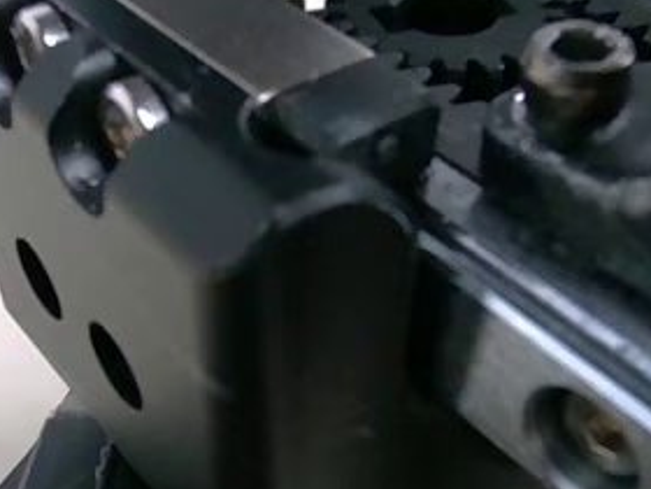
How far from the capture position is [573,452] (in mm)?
48

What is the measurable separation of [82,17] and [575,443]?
39 millimetres

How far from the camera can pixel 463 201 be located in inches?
2.13

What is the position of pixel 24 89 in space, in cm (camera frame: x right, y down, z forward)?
(-1.8, -0.9, 5.5)

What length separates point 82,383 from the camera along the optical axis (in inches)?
2.45

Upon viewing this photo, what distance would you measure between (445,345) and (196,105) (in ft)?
0.065

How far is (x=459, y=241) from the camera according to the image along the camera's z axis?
0.053m

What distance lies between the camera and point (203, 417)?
0.165ft

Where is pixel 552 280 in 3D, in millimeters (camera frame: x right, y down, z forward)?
(13, 2, 51)

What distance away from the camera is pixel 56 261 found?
0.197ft

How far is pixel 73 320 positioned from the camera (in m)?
0.060

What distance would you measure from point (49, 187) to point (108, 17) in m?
0.011

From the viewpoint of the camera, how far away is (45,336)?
0.217 feet

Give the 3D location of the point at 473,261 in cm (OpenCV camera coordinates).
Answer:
(0.8, 0.1, 5.2)

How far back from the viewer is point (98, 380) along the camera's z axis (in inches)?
2.33
